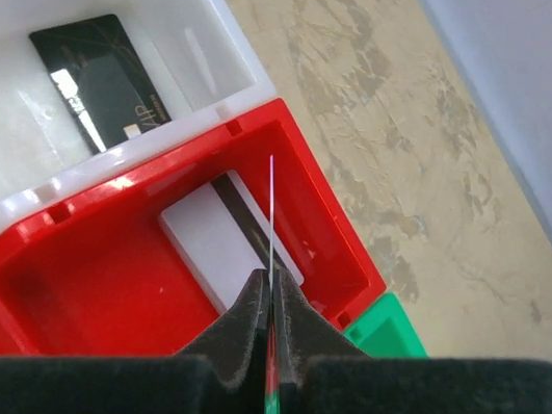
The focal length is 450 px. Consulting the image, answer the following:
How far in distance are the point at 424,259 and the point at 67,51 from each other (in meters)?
0.30

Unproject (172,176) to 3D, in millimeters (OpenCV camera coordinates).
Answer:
(-48, -14, 210)

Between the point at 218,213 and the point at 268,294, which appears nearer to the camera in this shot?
the point at 268,294

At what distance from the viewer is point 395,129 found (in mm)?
383

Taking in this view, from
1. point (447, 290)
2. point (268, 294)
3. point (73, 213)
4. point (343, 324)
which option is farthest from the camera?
point (447, 290)

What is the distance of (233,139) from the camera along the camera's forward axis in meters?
0.22

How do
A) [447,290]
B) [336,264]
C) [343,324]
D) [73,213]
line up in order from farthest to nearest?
1. [447,290]
2. [336,264]
3. [343,324]
4. [73,213]

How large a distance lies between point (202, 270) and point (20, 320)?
9.5 cm

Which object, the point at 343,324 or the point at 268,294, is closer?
the point at 268,294

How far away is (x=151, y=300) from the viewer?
260mm

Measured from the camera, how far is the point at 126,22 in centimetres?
29.3

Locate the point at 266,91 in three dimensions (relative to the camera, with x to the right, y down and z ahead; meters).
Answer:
(-0.005, -0.059, 0.237)

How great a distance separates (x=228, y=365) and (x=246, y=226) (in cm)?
20.5

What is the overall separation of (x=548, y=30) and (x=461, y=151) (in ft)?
0.41

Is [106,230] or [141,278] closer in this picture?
[106,230]

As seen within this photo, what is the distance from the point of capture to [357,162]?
0.36m

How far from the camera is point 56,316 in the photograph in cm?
23.6

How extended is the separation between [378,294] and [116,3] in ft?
0.79

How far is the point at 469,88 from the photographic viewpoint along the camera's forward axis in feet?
1.46

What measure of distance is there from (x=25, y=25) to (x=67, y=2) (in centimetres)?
3.0

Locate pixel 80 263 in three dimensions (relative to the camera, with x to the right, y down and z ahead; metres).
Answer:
(-0.106, 0.031, 0.243)

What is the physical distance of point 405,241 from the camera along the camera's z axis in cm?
36.3

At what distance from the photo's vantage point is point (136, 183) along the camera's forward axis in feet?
0.64
